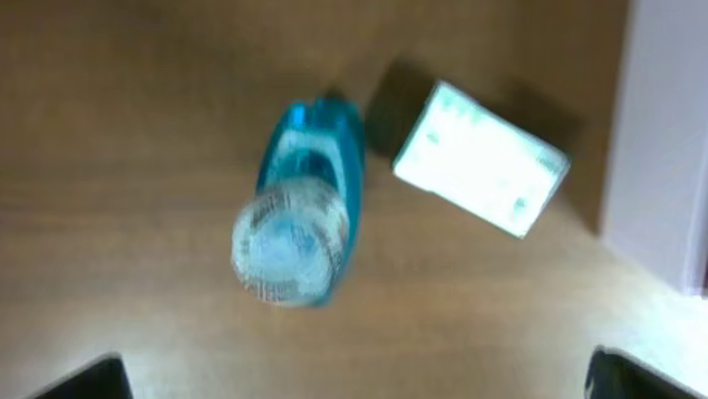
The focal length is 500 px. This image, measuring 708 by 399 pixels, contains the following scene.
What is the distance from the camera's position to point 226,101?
12.08 inches

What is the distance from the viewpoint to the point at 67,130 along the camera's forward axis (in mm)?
314

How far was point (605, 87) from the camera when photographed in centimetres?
29.6

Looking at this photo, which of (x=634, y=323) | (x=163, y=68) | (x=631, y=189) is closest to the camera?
(x=631, y=189)

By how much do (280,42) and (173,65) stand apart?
66 millimetres

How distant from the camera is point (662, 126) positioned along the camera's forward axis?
246 mm

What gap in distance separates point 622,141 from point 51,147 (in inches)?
13.67

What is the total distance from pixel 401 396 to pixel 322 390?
5.5 cm

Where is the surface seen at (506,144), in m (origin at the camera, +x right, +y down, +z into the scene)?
(0.085, -0.031, 0.278)

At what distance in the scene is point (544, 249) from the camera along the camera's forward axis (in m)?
0.319

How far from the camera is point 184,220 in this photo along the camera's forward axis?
32.4 cm

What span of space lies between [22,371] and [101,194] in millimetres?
145

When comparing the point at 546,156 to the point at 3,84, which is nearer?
the point at 546,156

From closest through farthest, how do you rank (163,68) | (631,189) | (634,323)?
1. (631,189)
2. (163,68)
3. (634,323)

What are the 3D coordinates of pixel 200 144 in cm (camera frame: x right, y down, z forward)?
(-9.5, -3.4, 31.3)

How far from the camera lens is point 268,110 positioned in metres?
0.307

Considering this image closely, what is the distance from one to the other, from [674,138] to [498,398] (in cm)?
20.5

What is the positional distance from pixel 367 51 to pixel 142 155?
153 millimetres

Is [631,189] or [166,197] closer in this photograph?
[631,189]

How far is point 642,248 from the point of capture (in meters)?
0.262

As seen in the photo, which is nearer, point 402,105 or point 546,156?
point 546,156

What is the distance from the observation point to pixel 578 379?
1.107 feet

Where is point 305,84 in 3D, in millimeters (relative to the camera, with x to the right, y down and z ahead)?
(-29, -69, 303)
